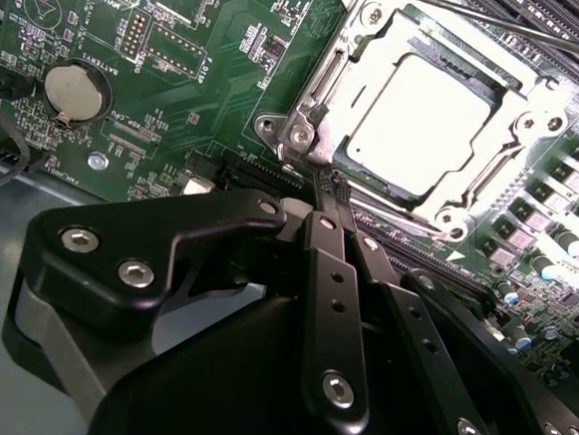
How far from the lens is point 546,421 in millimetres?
78

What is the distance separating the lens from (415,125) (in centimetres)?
14.2

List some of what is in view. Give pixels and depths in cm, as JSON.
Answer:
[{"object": "thin locking lever", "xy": [494, 21], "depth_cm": 12.8}, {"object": "screw", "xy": [297, 133], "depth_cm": 14.6}, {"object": "coin battery", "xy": [77, 90], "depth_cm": 14.0}, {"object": "cpu cover", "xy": [523, 108], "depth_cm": 14.0}]

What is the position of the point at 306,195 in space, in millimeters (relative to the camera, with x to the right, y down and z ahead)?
(7, -9, 164)

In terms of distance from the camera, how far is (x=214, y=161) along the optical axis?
142 mm

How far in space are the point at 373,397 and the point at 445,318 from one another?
4.1cm

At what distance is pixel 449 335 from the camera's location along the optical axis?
10.3 cm

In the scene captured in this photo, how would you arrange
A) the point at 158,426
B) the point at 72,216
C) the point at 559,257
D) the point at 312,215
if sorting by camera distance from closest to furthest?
the point at 158,426 → the point at 72,216 → the point at 312,215 → the point at 559,257

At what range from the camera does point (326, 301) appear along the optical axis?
0.276 feet

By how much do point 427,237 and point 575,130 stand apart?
0.229 feet

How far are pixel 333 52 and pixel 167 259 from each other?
0.304ft

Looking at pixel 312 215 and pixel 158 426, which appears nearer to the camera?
pixel 158 426

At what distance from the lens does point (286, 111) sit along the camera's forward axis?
14.8cm

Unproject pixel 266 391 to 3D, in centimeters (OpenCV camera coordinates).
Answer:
(-0.4, 3.0, 6.8)

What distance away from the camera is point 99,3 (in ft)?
0.431

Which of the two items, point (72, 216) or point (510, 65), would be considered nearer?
point (72, 216)

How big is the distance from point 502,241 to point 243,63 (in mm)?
132

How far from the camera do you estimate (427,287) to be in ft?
0.381
